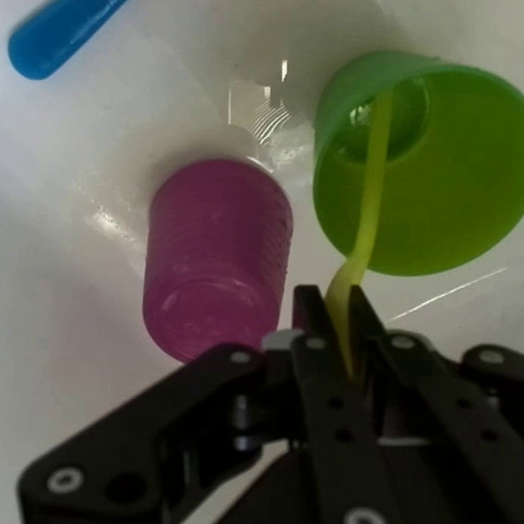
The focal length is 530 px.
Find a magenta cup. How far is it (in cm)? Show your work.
Location: (219, 209)
Endpoints: (147, 256), (286, 266)
Apparent size = √((286 − 147)² + (266 − 256)²) = 139 px
Actual size ≈ 6.3 cm
Depth = focal length × actual size / apparent size = 530 × 6.3 / 139 = 24.0 cm
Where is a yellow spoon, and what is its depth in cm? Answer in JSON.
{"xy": [348, 277], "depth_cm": 16.7}
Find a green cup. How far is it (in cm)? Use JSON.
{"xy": [465, 161], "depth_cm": 21.4}
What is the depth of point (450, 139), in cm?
22.4
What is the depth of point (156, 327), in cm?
22.2
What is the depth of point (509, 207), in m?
0.190
